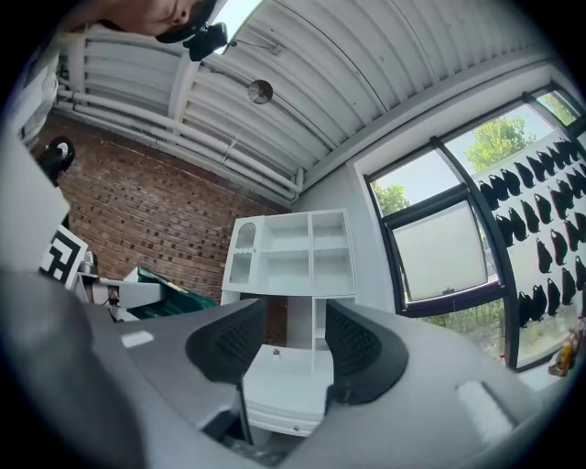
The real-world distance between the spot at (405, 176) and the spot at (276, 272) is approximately 1.68 meters.
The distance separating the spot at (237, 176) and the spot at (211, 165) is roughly 0.33 meters.
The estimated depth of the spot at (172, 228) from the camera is 1.02 meters.
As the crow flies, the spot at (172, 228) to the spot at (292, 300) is 1.46 meters.
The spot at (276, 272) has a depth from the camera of 1.18 meters.
